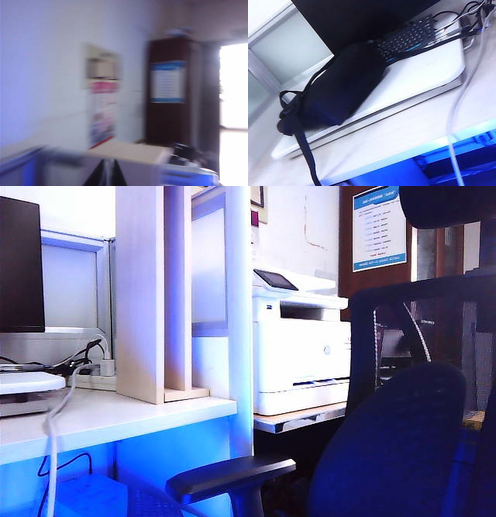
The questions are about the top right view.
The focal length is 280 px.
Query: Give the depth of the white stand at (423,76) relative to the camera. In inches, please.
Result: About 29.9 inches.
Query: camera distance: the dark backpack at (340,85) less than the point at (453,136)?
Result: No.
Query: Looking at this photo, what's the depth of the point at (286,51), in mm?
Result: About 1348 millimeters.
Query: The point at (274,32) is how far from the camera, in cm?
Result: About 130.1 centimeters.
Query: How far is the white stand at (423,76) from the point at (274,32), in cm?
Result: About 83.4 centimeters.
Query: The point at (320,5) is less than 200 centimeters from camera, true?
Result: Yes.
